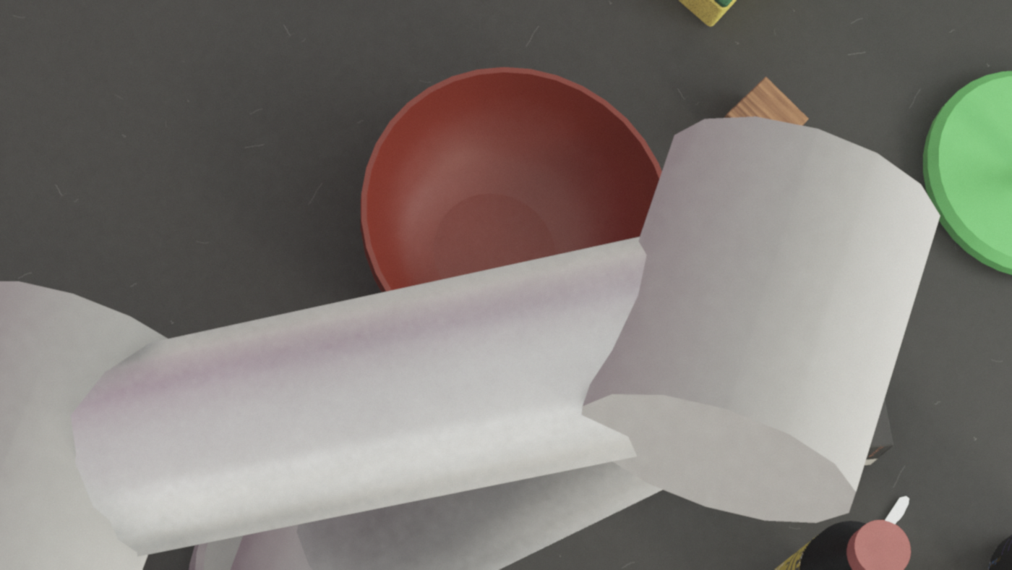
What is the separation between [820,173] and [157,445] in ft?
0.912

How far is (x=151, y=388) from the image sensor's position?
1.372m

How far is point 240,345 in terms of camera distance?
1.371 m

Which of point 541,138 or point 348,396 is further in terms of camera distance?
point 541,138

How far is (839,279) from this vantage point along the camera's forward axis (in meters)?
1.302

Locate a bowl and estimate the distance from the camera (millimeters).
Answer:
(500, 177), 1965 millimeters

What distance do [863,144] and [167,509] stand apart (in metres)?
0.757

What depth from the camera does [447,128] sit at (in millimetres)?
1944

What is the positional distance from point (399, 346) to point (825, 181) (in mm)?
174

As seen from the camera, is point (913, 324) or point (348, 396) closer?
point (348, 396)

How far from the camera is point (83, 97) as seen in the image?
193.1cm

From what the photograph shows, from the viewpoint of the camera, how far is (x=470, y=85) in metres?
1.926

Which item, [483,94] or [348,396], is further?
[483,94]

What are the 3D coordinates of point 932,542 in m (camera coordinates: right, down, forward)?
(0.238, 0.143, 1.961)

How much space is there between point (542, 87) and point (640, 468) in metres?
0.602

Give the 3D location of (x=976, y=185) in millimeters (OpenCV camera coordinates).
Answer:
(270, -57, 2016)

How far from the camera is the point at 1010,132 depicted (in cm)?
203.2

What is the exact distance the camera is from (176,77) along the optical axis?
1.946 m
